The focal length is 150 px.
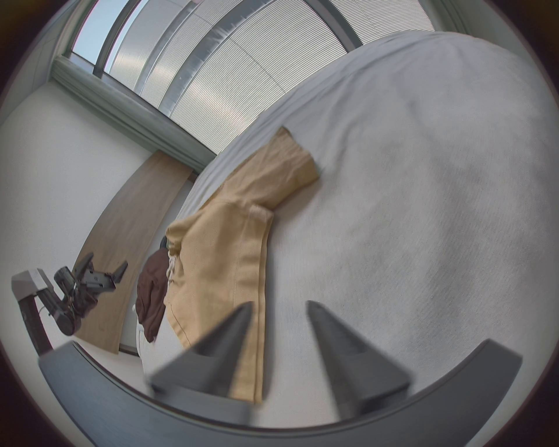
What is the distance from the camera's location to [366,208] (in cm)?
10.6

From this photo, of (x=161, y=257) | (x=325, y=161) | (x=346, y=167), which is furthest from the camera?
(x=161, y=257)

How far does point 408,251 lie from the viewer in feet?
0.238

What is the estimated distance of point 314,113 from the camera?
0.883ft

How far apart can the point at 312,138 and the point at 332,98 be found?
0.512ft

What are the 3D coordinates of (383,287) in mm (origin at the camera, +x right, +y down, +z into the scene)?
(63, 38, 75)

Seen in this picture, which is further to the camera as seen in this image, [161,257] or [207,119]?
[207,119]

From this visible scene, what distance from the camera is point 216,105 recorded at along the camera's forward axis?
982mm

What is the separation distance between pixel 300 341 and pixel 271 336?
2.9 cm

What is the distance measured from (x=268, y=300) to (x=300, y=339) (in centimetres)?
4.1

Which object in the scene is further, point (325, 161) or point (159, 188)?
point (159, 188)

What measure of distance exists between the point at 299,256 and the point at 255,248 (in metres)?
0.039

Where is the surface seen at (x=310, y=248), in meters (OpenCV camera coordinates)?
(0.027, 0.021, 0.126)

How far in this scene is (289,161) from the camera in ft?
0.517

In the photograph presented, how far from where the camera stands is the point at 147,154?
3.296ft

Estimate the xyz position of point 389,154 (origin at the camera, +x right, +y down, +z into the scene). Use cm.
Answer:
(9.8, -6.1, 10.7)

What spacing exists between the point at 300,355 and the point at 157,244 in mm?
1118

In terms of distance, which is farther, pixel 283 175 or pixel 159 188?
pixel 159 188

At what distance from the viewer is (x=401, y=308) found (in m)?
0.062

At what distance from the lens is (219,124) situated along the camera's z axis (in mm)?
1081

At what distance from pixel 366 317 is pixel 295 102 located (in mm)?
591

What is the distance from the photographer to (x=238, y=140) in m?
0.773

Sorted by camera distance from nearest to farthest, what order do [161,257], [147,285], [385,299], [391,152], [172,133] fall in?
1. [385,299]
2. [391,152]
3. [147,285]
4. [161,257]
5. [172,133]
